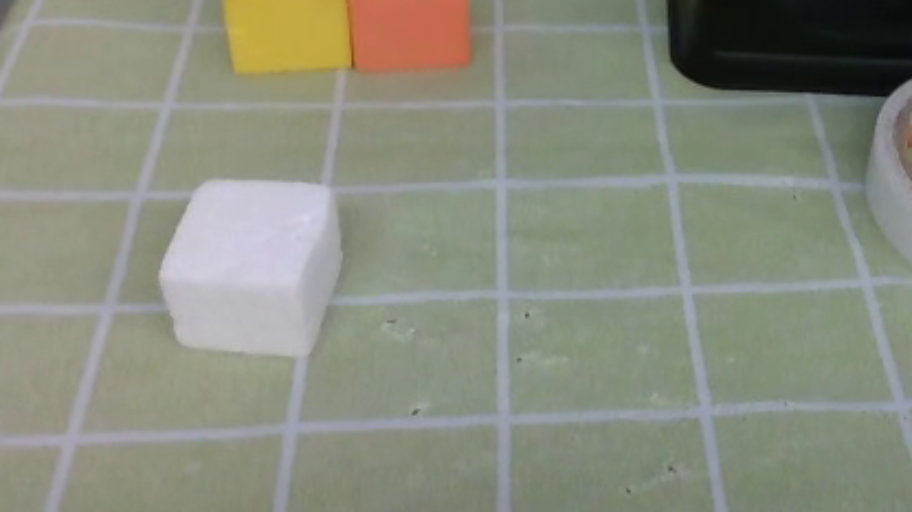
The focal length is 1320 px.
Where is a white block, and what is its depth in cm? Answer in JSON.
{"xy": [253, 262], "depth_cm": 32.9}
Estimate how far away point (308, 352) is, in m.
0.342
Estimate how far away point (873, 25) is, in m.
0.431
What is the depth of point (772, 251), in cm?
38.4
